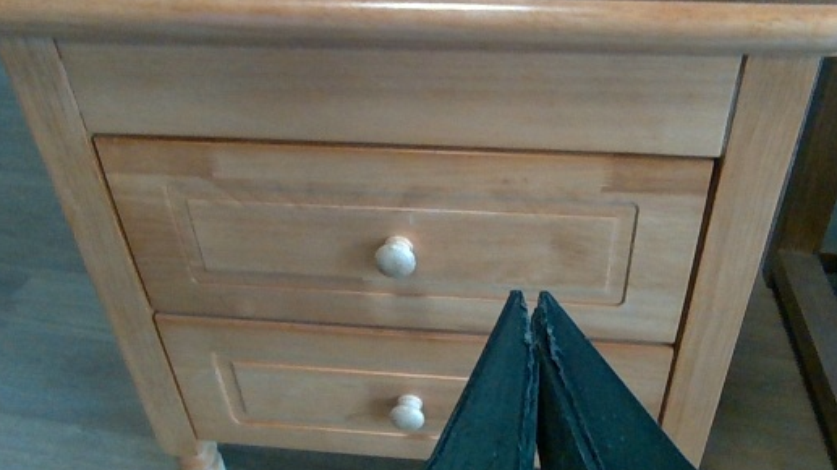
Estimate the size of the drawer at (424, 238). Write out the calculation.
True span ≈ 36.6 cm
Opposite edges: (123, 224), (693, 251)
Apparent span = sqrt((693 - 123)^2 + (251 - 224)^2) = 571 px
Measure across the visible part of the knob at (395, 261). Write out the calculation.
True span ≈ 2.6 cm
Opposite edges: (395, 235), (395, 277)
Apparent span = 277 - 235 = 42 px
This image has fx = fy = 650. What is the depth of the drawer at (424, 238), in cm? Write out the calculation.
Depth = focal length * true span / apparent span = 650 * 36.6 / 571 = 41.7 cm
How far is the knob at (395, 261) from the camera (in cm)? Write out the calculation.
Depth = focal length * true span / apparent span = 650 * 2.6 / 42 = 40.2 cm
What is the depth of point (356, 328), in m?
0.46
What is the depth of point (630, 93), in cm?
33.8
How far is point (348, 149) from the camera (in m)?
0.38
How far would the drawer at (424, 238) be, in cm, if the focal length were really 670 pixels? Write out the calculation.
Depth = focal length * true span / apparent span = 670 * 36.6 / 571 = 42.9 cm
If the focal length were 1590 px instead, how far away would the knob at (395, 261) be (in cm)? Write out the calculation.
Depth = focal length * true span / apparent span = 1590 * 2.6 / 42 = 98.4 cm
